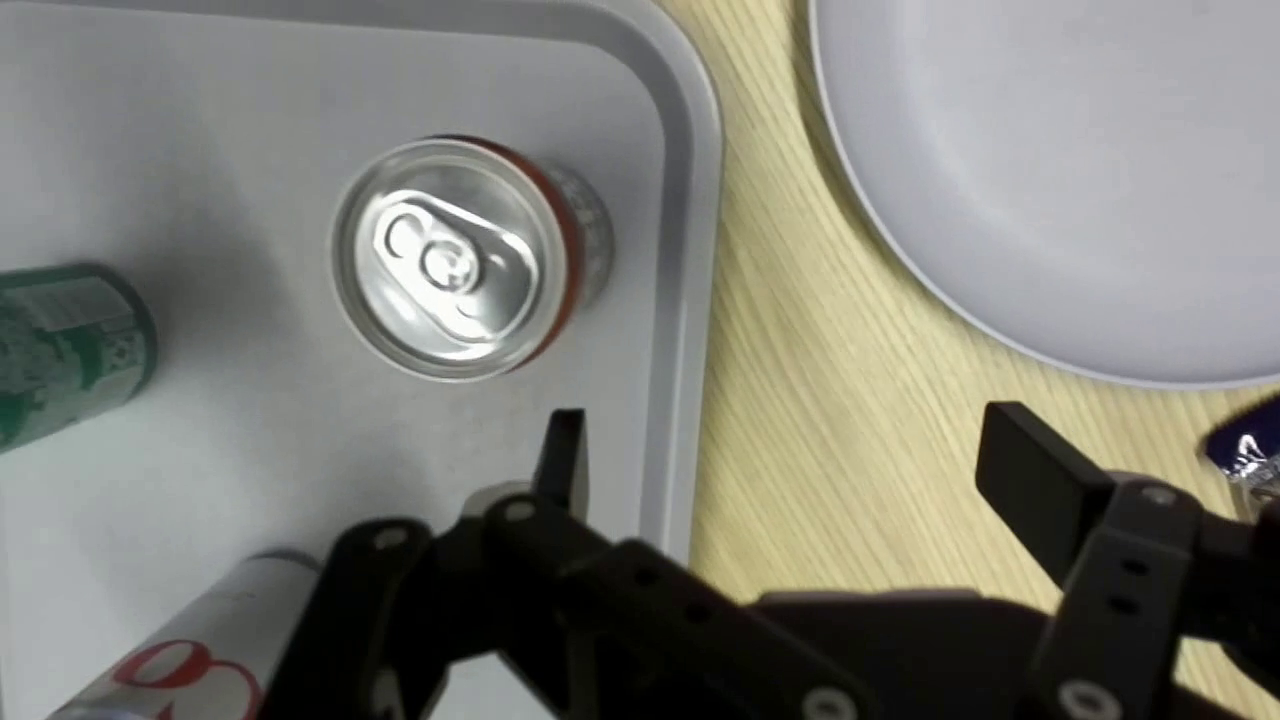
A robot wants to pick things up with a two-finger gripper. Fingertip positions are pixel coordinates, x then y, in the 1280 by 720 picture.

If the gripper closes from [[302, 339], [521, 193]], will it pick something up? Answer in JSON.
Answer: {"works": false, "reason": "finger_hits_object"}

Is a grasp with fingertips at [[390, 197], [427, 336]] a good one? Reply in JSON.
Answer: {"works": false, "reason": "too_narrow"}

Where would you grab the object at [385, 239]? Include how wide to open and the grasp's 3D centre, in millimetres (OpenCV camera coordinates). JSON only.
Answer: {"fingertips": [[440, 108], [520, 397]], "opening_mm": 76, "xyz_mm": [-43, -24, 189]}

